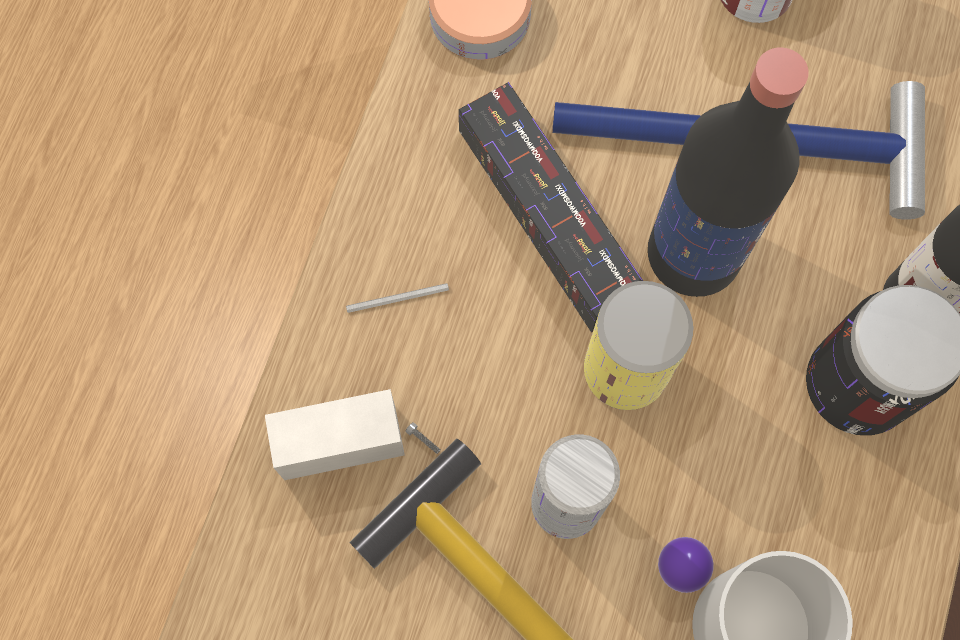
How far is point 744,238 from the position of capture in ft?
2.873

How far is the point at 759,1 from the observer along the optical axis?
1.029 m

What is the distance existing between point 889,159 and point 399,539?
0.492 meters

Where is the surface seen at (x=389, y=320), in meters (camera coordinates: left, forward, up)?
(0.071, 0.990, 0.000)

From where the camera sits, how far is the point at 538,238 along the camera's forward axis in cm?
98.1

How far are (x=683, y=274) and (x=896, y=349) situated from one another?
0.174 m

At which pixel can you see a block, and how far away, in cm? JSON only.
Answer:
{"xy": [334, 435], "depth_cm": 90.9}

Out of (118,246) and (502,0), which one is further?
(118,246)

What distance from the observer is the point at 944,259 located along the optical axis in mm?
870

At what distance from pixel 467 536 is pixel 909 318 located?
346 mm

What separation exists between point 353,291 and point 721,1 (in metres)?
0.397

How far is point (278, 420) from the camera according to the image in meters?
0.912

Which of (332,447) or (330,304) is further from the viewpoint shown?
(330,304)

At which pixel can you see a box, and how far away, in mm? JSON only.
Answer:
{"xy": [546, 200], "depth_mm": 975}

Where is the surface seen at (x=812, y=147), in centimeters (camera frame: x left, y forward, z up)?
(-26.6, 101.0, 13.8)

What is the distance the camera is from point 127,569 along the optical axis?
1692 mm

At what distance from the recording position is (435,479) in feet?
3.040

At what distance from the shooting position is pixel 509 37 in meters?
1.030

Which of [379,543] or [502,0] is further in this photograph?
[502,0]
